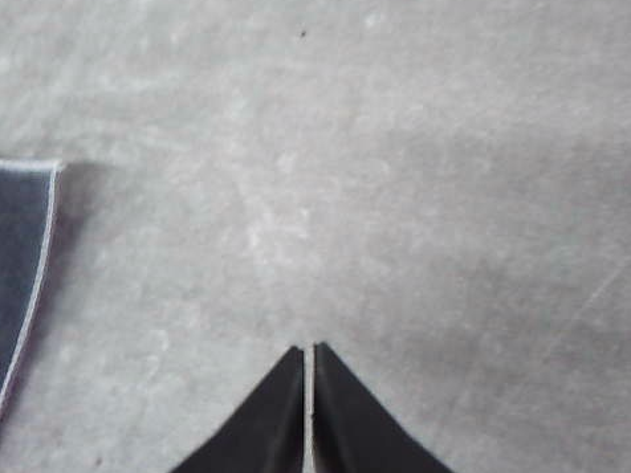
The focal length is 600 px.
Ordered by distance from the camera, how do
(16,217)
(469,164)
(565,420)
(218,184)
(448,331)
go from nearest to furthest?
(565,420), (448,331), (469,164), (218,184), (16,217)

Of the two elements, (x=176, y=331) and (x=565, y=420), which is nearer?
(x=565, y=420)

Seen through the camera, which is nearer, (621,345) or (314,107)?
(621,345)

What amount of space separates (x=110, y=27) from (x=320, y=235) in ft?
0.704

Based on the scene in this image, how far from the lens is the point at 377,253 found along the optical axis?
270 millimetres

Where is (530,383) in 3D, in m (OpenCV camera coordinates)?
(0.082, 0.056, 0.232)

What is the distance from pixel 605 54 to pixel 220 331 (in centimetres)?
21.7

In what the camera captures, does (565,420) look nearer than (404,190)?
Yes

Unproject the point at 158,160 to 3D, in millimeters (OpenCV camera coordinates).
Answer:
(-86, -42, 327)

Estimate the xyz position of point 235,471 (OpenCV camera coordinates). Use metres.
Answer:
(-0.010, 0.030, 0.078)

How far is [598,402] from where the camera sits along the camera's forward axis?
0.223 meters

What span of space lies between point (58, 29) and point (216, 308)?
0.790 ft

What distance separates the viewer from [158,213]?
313 mm

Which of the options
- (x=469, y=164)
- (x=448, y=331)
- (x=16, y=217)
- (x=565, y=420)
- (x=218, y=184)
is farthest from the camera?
(x=16, y=217)

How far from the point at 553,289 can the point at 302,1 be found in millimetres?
211

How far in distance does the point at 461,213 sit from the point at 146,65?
0.697ft

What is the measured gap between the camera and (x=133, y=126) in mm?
343

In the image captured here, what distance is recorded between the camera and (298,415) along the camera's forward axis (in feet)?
0.323

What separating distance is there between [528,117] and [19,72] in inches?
12.54

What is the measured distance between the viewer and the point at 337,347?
25.8 cm

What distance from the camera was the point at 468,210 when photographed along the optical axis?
10.44 inches

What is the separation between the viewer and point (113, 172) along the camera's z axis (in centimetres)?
33.3

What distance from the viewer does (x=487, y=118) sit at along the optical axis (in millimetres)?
280
